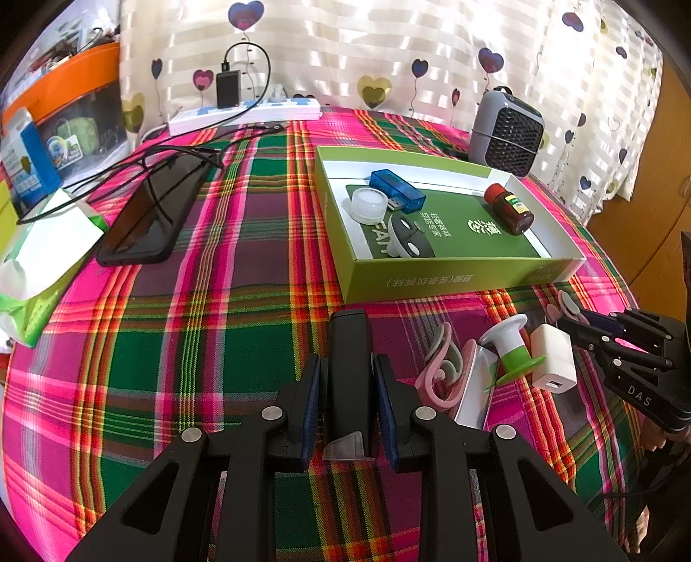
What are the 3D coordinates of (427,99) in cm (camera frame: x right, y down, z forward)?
(17.8, -41.7, 43.9)

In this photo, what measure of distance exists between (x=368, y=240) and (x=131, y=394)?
0.589 feet

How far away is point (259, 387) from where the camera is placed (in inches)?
4.60

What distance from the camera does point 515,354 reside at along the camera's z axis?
12.0cm

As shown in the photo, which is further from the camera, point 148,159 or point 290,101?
point 290,101

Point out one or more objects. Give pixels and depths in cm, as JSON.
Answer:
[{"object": "long black bar", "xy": [349, 350], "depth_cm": 10.9}, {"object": "green box", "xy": [454, 276], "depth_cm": 14.9}]

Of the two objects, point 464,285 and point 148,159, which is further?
point 148,159

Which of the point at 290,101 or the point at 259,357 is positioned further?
the point at 290,101

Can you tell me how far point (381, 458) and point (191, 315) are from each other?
0.125 meters

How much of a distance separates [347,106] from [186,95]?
1.081ft

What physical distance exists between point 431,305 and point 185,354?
145 mm

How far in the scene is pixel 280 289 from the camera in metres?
0.152

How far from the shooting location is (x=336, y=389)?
98 millimetres

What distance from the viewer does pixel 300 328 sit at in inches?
5.47

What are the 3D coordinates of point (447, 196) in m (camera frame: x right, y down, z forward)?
(0.106, -0.100, 0.248)

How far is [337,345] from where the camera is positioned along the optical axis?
112 millimetres

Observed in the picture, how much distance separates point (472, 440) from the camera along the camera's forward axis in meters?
0.066

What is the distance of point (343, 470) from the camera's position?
98mm
